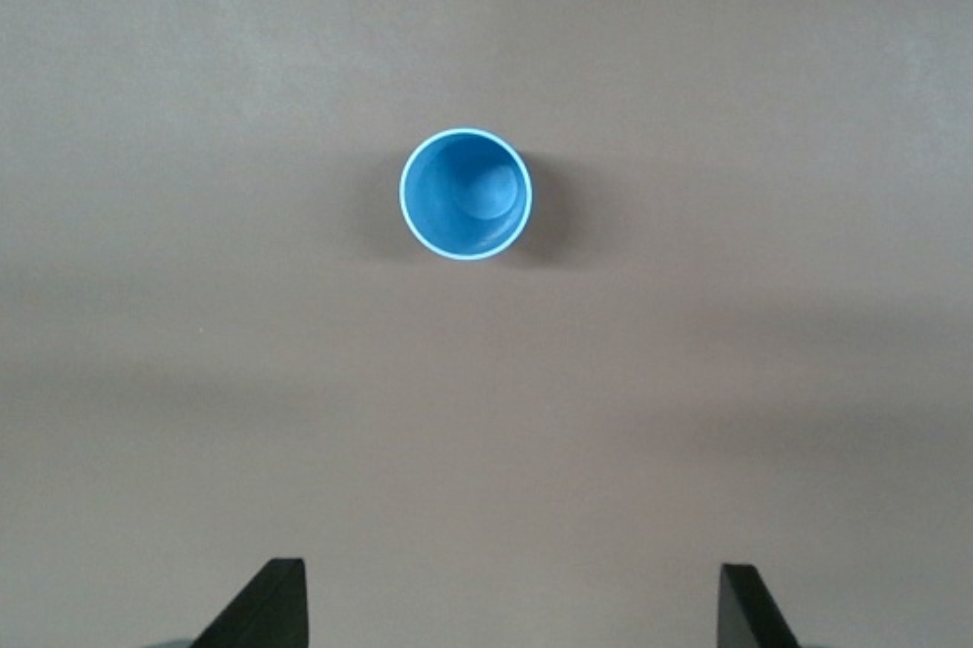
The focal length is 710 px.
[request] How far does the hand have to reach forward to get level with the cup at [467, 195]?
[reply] 369mm
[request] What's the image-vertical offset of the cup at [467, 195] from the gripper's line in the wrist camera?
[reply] 111mm up
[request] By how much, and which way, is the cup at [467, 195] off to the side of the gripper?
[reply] 58mm to the left
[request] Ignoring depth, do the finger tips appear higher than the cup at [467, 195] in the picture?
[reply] no
